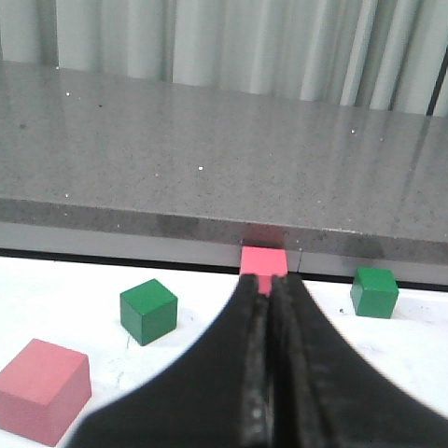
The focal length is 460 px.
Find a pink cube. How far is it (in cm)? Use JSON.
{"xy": [38, 394], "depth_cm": 39.8}
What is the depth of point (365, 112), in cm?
115.7
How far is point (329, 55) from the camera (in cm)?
115.6
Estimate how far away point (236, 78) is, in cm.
117.8
